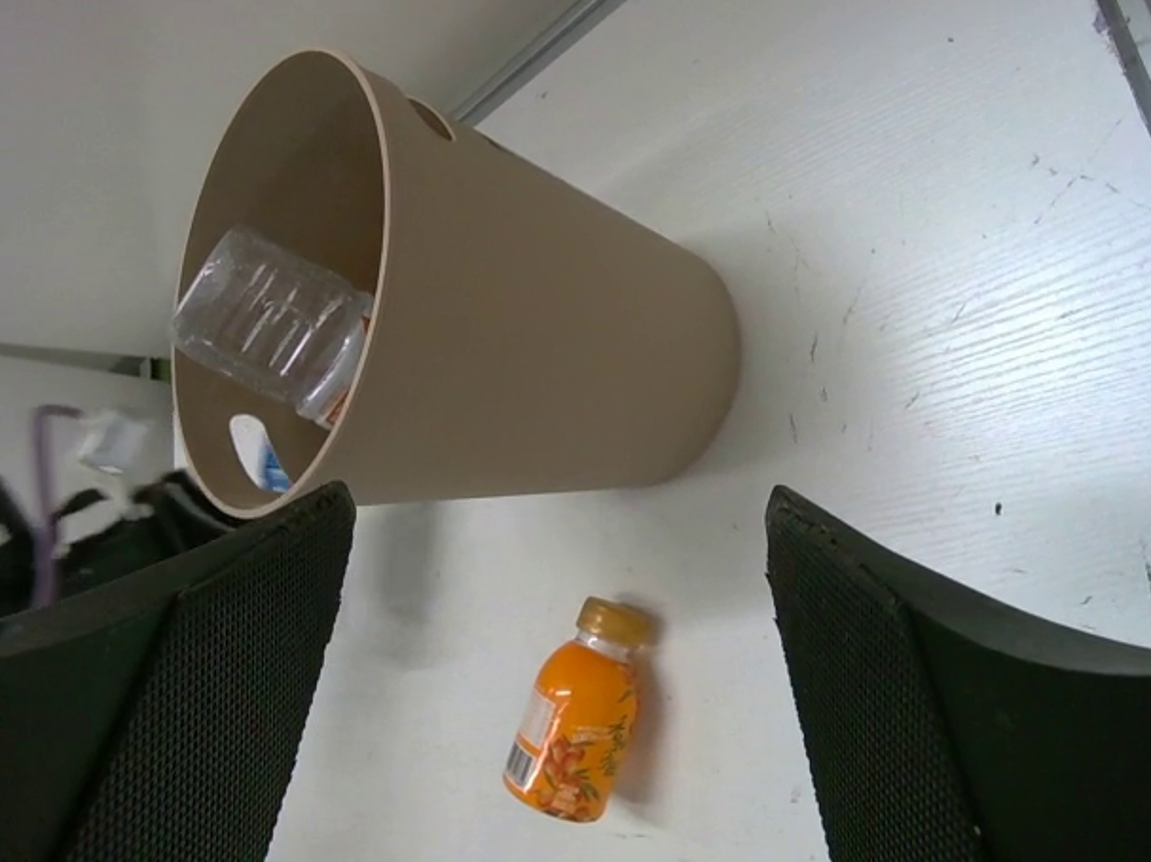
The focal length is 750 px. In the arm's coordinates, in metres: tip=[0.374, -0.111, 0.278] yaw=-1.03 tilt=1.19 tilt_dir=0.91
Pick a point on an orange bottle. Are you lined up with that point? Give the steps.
Orange bottle: at (577, 734)
Where the gripper would land, going straight down: (966, 523)
Gap right in the picture ~ -0.194 m
Gap up in the picture ~ -0.117 m
Picture right, in the arm's axes = (cos(yaw), sin(yaw)) = (cos(-1.03), sin(-1.03)) = (0.515, -0.857)
Picture up, in the arm's axes = (-sin(yaw), cos(yaw)) = (0.857, 0.515)
Move = gap right * picture right + gap up * picture up = -0.194 * (0.515, -0.857) + (-0.117) * (0.857, 0.515) = (-0.200, 0.106) m
New position = tip + move = (0.374, -0.111) + (-0.200, 0.106) = (0.174, -0.005) m
Distance to move = sqrt((-0.200)**2 + 0.106**2) = 0.226 m
Lined up (within 0.02 m)? 0.226 >= 0.02, so no
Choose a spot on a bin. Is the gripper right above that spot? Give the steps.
Bin: at (537, 334)
Where the gripper would land, going straight down: (966, 523)
Gap right in the picture ~ -0.106 m
Gap up in the picture ~ 0.073 m
Picture right, in the arm's axes = (cos(yaw), sin(yaw)) = (cos(-1.03), sin(-1.03)) = (0.515, -0.857)
Picture up, in the arm's axes = (-sin(yaw), cos(yaw)) = (0.857, 0.515)
Move = gap right * picture right + gap up * picture up = -0.106 * (0.515, -0.857) + 0.073 * (0.857, 0.515) = (0.008, 0.128) m
New position = tip + move = (0.374, -0.111) + (0.008, 0.128) = (0.382, 0.017) m
Distance to move = sqrt(0.008**2 + 0.128**2) = 0.128 m
Lined up (within 0.02 m)? 0.128 >= 0.02, so no
